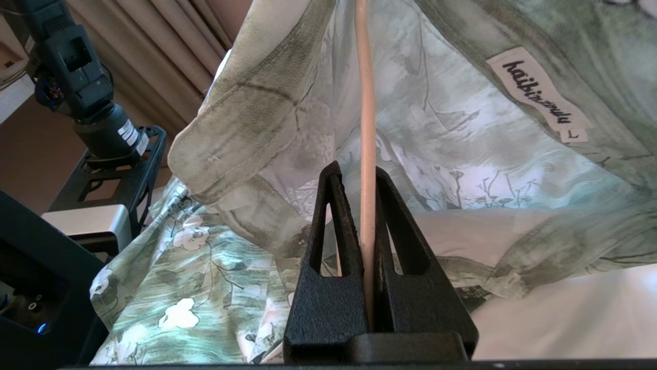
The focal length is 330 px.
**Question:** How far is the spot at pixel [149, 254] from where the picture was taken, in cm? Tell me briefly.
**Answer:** Measured from the camera, the spot at pixel [149, 254] is 40.3 centimeters away.

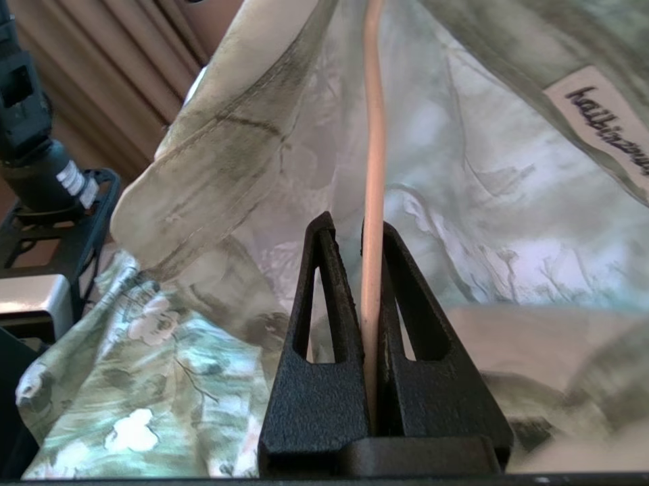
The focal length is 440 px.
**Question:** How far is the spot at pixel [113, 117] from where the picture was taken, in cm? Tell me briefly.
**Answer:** Measured from the camera, the spot at pixel [113, 117] is 147.6 centimeters away.

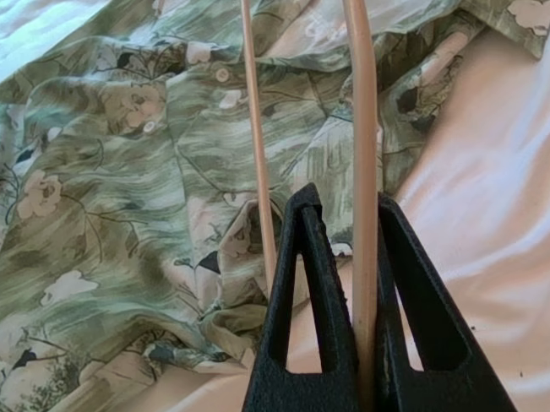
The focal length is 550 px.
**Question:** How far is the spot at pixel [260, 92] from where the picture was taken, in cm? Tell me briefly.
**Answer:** Measured from the camera, the spot at pixel [260, 92] is 45.3 centimeters away.

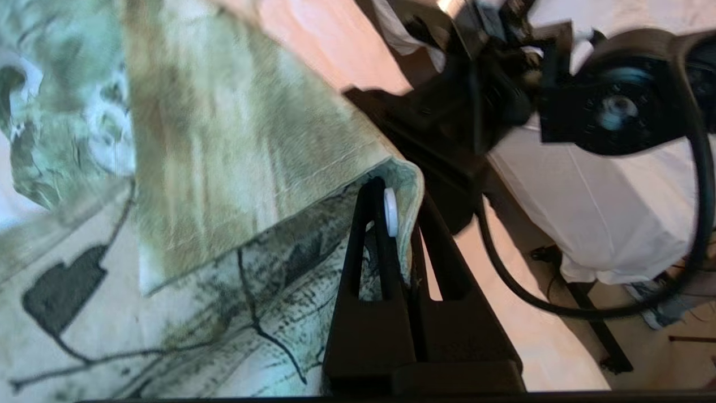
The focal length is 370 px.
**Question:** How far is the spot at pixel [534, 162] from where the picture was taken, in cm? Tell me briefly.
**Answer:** Measured from the camera, the spot at pixel [534, 162] is 92.7 centimeters away.

